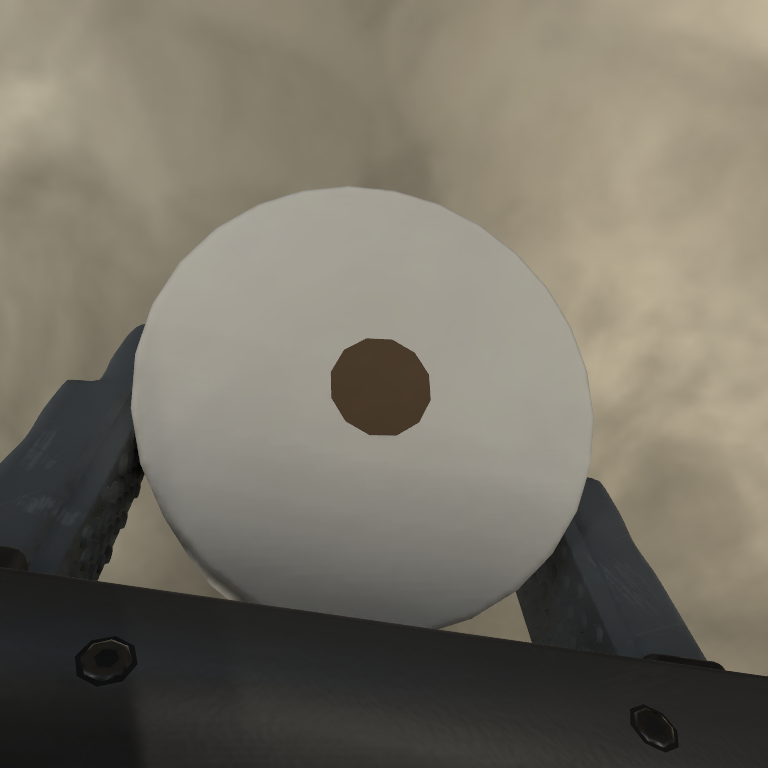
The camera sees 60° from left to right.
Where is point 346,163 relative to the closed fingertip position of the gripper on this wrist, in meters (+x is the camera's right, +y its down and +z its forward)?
(0.000, -0.066, 0.032)

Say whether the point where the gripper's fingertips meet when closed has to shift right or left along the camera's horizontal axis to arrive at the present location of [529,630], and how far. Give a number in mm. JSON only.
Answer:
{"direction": "right", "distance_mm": 36}

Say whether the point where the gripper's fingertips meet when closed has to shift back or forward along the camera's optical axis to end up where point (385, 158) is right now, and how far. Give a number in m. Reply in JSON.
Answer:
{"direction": "forward", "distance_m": 0.031}

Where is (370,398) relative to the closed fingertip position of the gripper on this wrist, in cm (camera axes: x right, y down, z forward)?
(0.8, -0.2, -5.3)

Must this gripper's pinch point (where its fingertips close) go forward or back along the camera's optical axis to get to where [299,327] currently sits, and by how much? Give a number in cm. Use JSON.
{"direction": "back", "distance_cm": 5.2}

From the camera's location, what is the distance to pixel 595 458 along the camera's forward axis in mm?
216

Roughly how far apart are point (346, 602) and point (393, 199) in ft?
0.214

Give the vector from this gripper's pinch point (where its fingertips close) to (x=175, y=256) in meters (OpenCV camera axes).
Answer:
(-0.052, -0.042, 0.044)

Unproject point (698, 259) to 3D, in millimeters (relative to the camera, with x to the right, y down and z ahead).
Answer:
(91, -36, 190)

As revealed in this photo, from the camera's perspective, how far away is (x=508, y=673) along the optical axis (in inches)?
2.53

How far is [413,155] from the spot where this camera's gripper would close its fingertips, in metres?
0.076

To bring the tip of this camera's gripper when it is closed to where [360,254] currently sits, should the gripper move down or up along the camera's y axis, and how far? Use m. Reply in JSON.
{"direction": "up", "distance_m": 0.025}

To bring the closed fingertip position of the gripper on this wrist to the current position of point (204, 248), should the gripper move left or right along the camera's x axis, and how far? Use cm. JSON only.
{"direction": "left", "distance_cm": 1.7}

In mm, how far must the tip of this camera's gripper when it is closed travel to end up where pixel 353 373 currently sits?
53

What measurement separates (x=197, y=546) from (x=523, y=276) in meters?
0.068

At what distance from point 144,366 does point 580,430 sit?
0.067 m

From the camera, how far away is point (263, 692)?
56mm

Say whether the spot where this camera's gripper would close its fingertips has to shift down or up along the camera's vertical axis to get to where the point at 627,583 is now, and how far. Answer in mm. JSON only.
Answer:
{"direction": "down", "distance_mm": 27}

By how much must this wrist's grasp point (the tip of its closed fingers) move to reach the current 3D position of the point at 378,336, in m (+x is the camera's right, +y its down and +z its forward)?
(0.009, -0.011, -0.049)

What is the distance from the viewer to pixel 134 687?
2.09 inches
